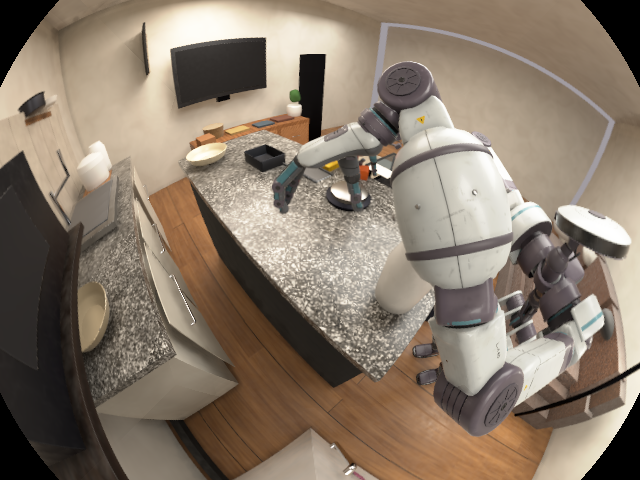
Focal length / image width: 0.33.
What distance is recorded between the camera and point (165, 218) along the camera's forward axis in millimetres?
2027

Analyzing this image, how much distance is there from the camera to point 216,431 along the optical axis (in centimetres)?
80.6

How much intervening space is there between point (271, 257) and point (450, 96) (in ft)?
17.005

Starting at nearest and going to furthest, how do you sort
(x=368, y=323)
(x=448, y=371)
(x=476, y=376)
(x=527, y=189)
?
(x=476, y=376), (x=448, y=371), (x=368, y=323), (x=527, y=189)

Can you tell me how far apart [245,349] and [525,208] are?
5.263 feet

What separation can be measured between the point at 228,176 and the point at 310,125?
278.8cm

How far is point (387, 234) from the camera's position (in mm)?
701

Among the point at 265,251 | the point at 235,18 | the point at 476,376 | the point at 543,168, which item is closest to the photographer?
the point at 476,376

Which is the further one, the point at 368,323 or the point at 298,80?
the point at 298,80

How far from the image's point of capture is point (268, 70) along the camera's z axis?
2487 millimetres

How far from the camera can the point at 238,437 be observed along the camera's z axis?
0.807 metres

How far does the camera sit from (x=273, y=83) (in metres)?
2.702

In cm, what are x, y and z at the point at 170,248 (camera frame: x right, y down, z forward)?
(-146.6, 8.3, 174.0)

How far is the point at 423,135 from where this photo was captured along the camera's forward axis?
187 millimetres

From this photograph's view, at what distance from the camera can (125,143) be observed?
5.505 feet

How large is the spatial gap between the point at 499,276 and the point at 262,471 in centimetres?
250.1

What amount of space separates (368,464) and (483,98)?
5666 millimetres

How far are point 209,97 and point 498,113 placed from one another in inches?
204.05

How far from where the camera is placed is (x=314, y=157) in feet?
0.985

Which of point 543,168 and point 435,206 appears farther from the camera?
point 543,168

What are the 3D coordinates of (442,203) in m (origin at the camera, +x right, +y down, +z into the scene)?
(0.109, -0.033, 0.168)

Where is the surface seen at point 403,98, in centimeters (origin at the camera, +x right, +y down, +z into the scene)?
(10.2, -17.3, 20.8)
